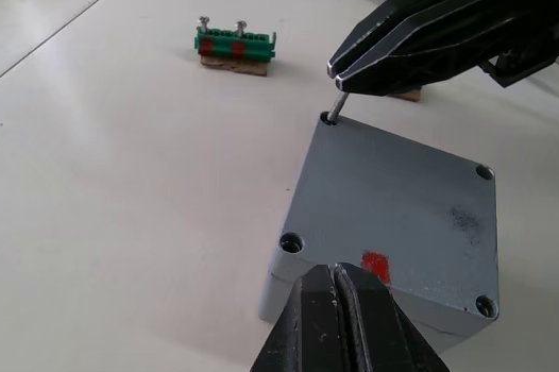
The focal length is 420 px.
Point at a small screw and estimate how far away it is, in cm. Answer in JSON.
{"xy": [335, 105], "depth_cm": 16.1}
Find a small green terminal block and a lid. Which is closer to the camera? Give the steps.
Small green terminal block: pixel (233, 45), depth ≈ 25.4 cm
Lid: pixel (394, 220), depth ≈ 14.8 cm
Depths: 14.8 < 25.4
Answer: lid
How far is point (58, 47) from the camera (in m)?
0.245
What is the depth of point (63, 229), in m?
0.183
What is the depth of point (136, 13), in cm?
27.5
